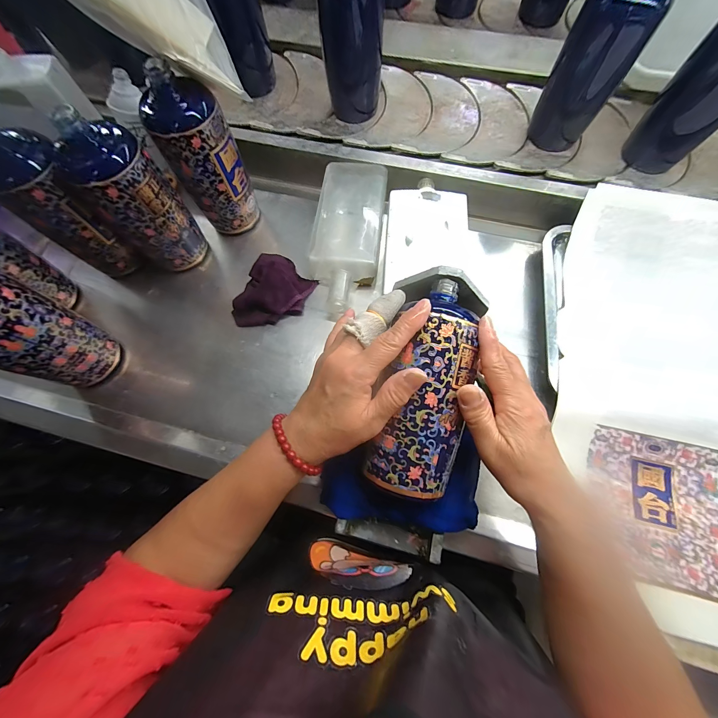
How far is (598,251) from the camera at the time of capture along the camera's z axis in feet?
1.378

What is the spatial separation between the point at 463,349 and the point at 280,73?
59.3 cm

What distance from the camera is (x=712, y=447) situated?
1.069ft

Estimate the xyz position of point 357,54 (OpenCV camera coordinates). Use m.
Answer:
(-0.001, -0.417, 0.421)

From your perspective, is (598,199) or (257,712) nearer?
(257,712)

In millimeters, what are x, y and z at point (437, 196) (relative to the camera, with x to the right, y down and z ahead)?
(107, -221, 418)

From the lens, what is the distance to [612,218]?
1.364ft

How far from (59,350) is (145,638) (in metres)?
0.281

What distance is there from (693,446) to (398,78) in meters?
0.658

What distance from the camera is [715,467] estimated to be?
331mm

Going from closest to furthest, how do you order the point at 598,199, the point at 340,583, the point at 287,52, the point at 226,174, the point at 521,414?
1. the point at 521,414
2. the point at 340,583
3. the point at 226,174
4. the point at 598,199
5. the point at 287,52

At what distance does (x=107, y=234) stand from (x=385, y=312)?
14.59 inches

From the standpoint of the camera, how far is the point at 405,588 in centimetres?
25.9

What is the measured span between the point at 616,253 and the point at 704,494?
30.2 cm

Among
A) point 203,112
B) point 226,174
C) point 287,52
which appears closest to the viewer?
point 203,112

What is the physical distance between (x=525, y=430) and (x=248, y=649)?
0.804 feet

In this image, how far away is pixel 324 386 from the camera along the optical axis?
0.803ft

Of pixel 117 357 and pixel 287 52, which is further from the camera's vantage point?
pixel 287 52

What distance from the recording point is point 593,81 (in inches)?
15.15

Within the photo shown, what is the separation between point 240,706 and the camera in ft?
0.553

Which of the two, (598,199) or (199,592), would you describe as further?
(598,199)

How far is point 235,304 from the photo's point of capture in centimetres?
39.8

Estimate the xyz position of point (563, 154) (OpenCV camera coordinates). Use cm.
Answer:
(30.5, -30.5, 45.9)
